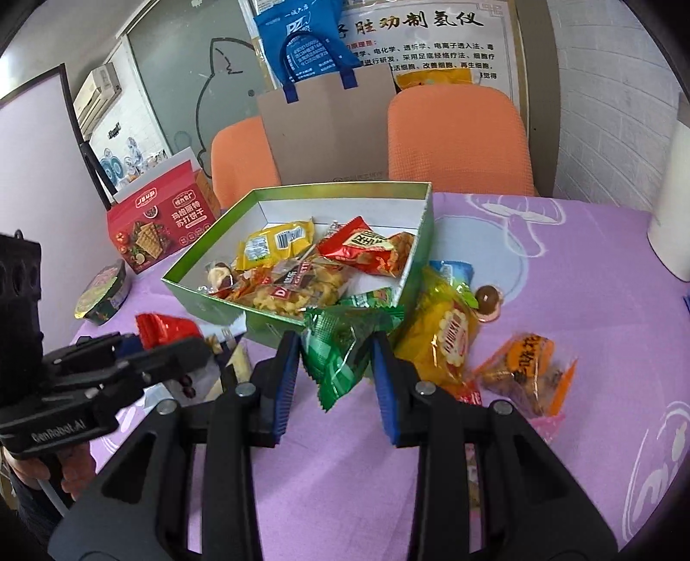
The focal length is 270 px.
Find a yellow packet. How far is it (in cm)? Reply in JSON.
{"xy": [274, 244], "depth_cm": 33.0}
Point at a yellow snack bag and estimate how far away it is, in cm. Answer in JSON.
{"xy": [444, 328], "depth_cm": 16.1}
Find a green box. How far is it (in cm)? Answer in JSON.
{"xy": [391, 207], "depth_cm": 32.2}
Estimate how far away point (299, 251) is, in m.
0.322
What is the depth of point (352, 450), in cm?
16.4
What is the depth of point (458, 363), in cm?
15.5
